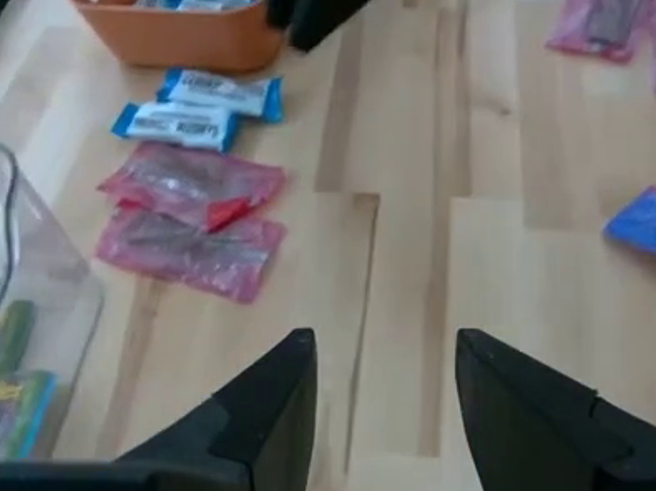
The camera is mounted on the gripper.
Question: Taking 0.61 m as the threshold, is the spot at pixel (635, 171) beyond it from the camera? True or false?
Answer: False

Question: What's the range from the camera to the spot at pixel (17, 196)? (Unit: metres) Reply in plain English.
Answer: It's roughly 0.239 m from the lens.

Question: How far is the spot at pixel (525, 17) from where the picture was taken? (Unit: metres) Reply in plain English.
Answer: Roughly 0.414 m.

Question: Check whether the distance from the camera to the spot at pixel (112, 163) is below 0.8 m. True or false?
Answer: True

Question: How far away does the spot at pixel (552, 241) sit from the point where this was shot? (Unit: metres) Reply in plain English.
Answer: 0.309 m, roughly.

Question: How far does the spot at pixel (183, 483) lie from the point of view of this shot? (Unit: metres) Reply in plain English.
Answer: I'd estimate 0.040 m.

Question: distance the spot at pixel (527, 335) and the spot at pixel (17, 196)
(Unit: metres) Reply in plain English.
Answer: approx 0.256 m

